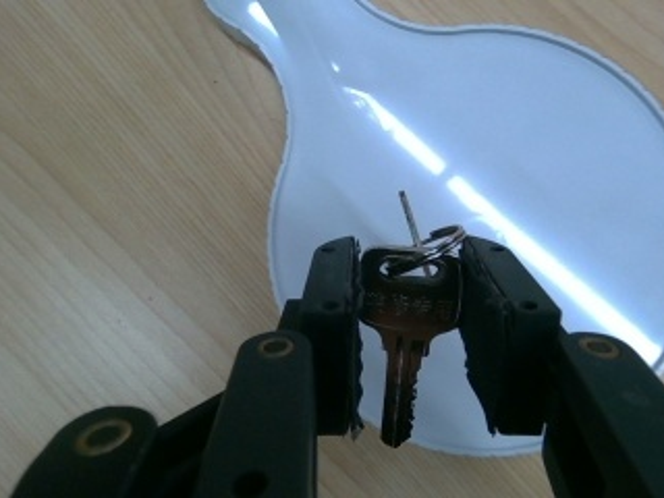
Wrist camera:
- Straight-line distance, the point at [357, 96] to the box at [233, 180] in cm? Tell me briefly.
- I'd need a view that shows the box, and this one doesn't.
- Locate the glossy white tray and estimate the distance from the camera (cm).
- [513, 115], 18 centimeters
